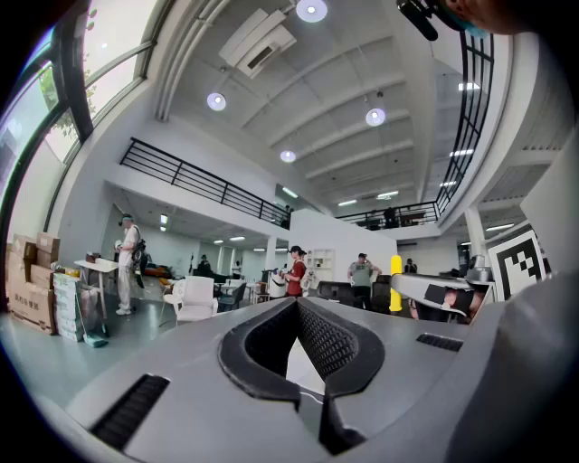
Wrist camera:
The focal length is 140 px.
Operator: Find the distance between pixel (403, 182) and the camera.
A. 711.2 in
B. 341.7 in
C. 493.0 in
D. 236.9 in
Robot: D
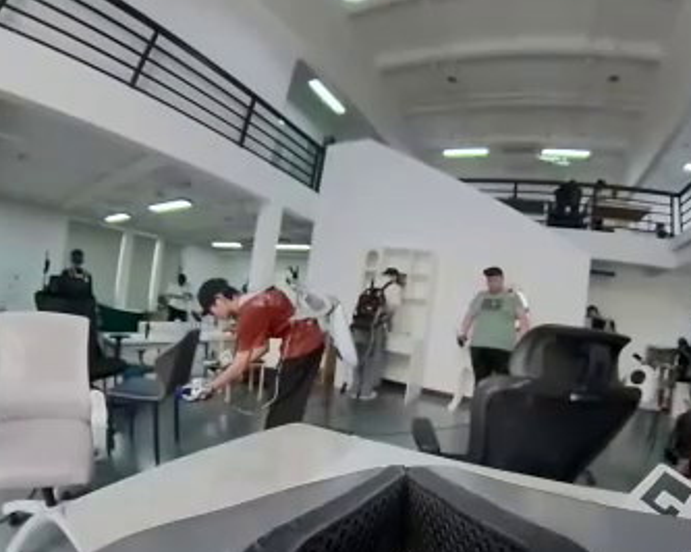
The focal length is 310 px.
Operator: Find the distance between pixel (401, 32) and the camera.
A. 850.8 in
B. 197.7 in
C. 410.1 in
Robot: B
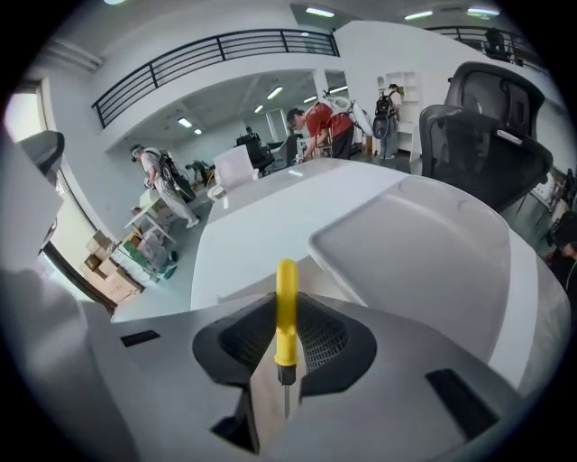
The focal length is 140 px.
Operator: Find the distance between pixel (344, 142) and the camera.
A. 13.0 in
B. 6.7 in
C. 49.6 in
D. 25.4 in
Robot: C
